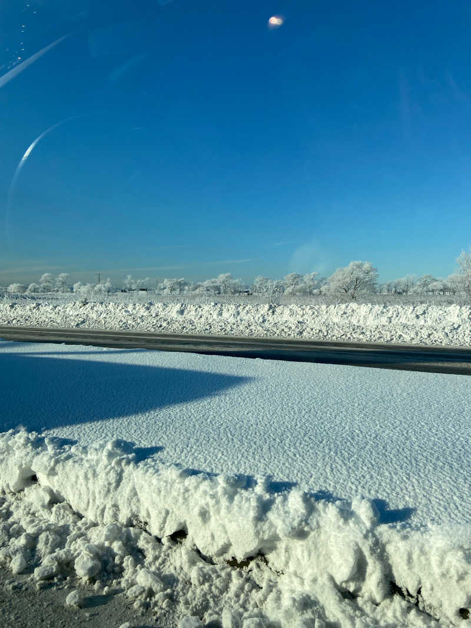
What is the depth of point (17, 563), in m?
2.408
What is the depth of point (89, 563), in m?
2.344
